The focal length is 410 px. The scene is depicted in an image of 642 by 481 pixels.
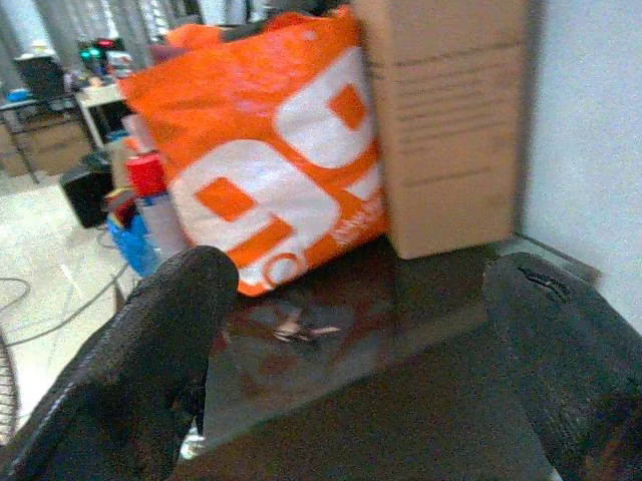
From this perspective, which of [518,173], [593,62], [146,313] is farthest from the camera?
[518,173]

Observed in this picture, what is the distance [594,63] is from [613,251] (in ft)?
0.708

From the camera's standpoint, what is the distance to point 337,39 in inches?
18.16

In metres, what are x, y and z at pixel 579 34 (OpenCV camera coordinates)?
(0.275, -0.221, 0.434)

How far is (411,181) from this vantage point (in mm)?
514

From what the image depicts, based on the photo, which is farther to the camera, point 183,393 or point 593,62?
point 593,62

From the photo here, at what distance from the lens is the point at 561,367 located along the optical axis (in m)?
0.068

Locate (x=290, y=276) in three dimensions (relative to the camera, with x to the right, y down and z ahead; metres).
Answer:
(-0.044, 0.048, 0.553)

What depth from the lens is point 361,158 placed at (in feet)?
1.739

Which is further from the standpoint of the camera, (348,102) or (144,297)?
(348,102)

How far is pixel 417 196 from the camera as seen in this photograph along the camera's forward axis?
1.723 ft

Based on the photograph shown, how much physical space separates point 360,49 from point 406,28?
0.075m

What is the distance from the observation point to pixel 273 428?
0.390m

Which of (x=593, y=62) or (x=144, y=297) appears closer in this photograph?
(x=144, y=297)

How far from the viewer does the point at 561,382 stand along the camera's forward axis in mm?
68

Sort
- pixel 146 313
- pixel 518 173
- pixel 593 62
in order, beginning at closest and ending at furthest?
pixel 146 313 < pixel 593 62 < pixel 518 173

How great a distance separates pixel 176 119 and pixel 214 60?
0.078 m

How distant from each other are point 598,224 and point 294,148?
0.378m

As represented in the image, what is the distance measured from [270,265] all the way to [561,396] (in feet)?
1.575

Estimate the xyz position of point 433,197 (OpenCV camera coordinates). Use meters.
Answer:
(0.143, -0.055, 0.528)

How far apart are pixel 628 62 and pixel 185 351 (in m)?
0.505

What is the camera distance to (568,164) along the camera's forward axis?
0.498 m

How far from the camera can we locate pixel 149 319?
6.8 centimetres
